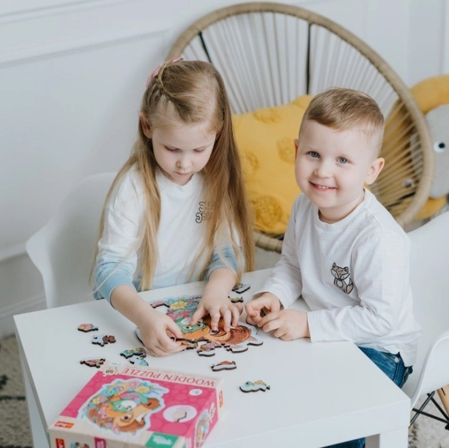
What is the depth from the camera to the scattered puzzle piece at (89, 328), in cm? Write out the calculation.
Opposite edges: (77, 328), (98, 328)
Physical size across the line of sight ~ 3.9 cm
Apparent size = 98 - 77 = 21 px
Focal length ~ 740 px
Distance = focal length * physical size / apparent size = 740 * 3.9 / 21 = 137.4 cm
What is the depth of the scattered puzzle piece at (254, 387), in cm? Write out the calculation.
Opposite edges: (239, 388), (270, 385)
Physical size across the line of sight ~ 4.9 cm
Apparent size = sqrt((270 - 239)**2 + (388 - 385)**2) = 31 px
Distance = focal length * physical size / apparent size = 740 * 4.9 / 31 = 117.0 cm
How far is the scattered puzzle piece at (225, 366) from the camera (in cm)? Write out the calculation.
Opposite edges: (211, 367), (236, 364)
Physical size across the line of sight ~ 4.2 cm
Apparent size = sqrt((236 - 211)**2 + (367 - 364)**2) = 25 px
Distance = focal length * physical size / apparent size = 740 * 4.2 / 25 = 124.3 cm
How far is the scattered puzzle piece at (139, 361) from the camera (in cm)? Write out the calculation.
Opposite edges: (127, 359), (147, 362)
Physical size across the line of sight ~ 3.4 cm
Apparent size = sqrt((147 - 127)**2 + (362 - 359)**2) = 20 px
Distance = focal length * physical size / apparent size = 740 * 3.4 / 20 = 125.8 cm
